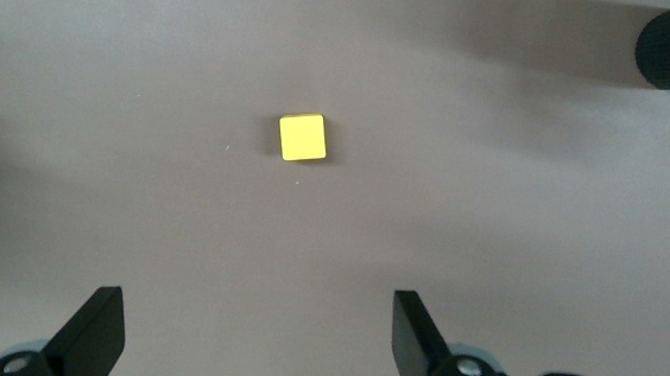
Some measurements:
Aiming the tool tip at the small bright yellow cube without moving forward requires 2.5 cm to the right and 2.0 cm up.
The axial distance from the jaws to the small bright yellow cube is 36.8 cm.
